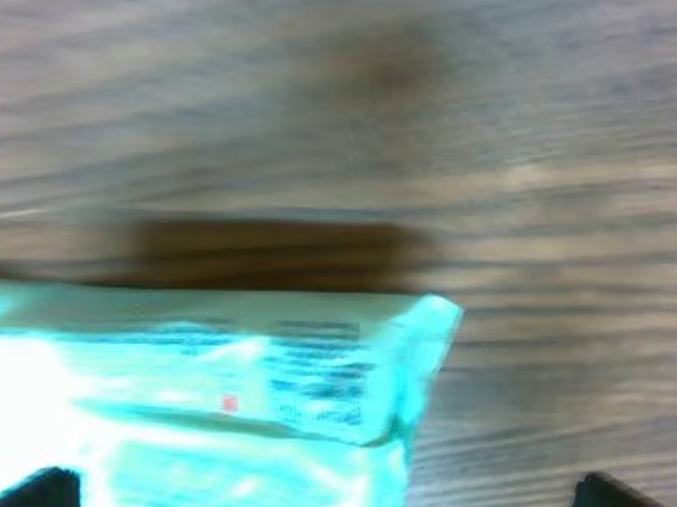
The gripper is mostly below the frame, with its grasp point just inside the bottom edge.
Work out how the tool tip must move in its own frame to touch the green packet. Report lengths in m.
Left: 0.021 metres; up: 0.003 metres; forward: 0.023 metres.

